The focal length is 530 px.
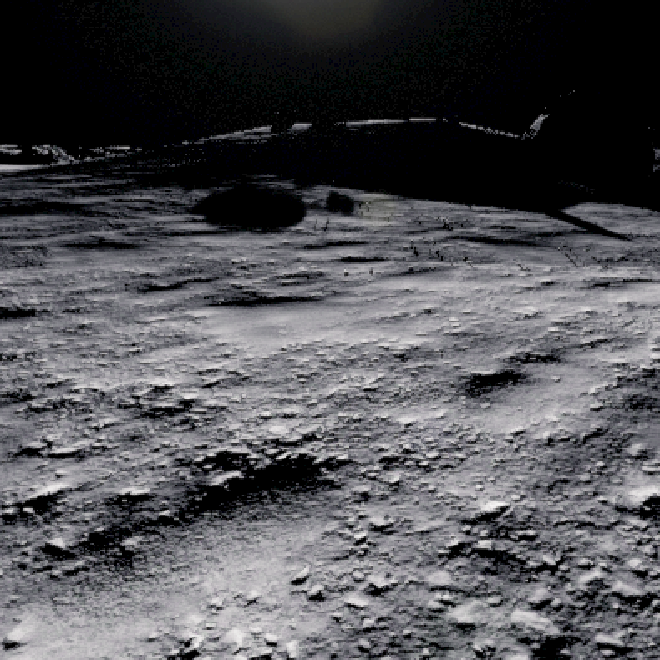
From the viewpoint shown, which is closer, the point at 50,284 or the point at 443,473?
the point at 443,473

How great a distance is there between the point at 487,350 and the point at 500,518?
1602mm

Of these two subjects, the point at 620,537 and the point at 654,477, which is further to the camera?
the point at 654,477

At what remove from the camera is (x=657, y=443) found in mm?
2114

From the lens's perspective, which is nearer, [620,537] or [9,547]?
[620,537]

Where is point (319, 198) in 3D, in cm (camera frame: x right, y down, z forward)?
(-14, -287, 1156)

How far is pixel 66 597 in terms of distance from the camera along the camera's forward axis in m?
1.77

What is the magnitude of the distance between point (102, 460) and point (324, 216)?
7.88 meters

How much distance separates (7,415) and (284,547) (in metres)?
2.11

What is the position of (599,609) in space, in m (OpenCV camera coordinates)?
(0.76, 0.78, 1.44)

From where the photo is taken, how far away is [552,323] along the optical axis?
11.8ft

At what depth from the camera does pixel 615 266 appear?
6320mm

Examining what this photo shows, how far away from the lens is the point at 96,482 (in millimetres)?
2392

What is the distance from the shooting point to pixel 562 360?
9.76ft

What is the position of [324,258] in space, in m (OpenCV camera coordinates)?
(-0.02, -0.94, 6.90)

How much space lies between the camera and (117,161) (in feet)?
61.3

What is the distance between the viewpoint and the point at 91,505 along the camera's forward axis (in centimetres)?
223

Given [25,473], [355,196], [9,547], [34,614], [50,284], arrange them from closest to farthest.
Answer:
[34,614] < [9,547] < [25,473] < [50,284] < [355,196]

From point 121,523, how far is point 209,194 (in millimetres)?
11075

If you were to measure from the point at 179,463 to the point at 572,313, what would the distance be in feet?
9.37

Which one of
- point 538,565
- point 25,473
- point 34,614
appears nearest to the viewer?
point 538,565

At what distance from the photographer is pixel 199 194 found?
1237cm

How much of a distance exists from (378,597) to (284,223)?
8.24 meters
